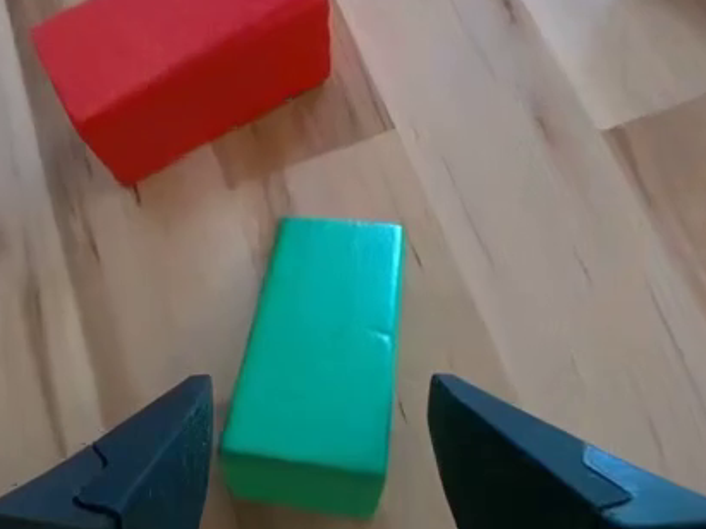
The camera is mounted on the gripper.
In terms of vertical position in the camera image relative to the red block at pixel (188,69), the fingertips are further down.
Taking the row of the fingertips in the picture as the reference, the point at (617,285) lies above it.
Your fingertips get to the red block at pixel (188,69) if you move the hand 2.9 cm to the left, 6.1 cm up and 3.2 cm forward.
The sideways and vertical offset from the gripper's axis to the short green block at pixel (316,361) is 0.2 cm to the left and 0.6 cm up.
